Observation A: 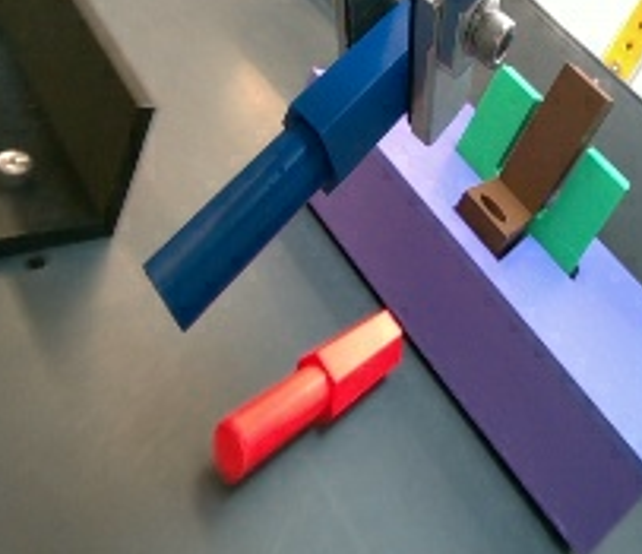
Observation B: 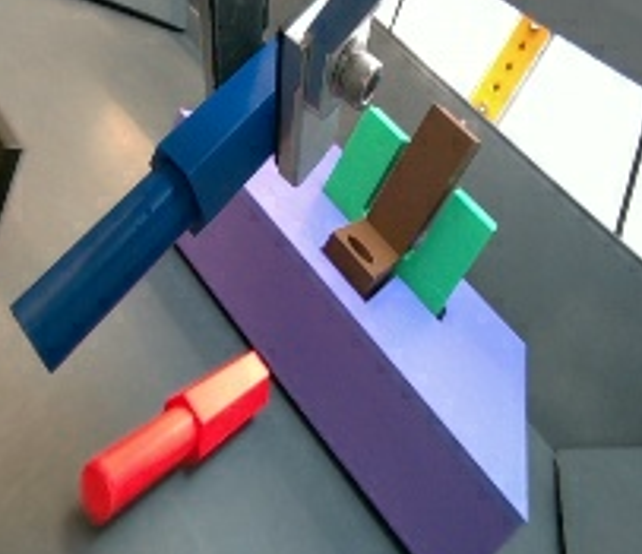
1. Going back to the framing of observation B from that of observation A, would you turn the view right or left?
right
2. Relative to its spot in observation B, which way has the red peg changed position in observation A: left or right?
right
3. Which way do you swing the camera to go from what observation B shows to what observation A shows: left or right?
left
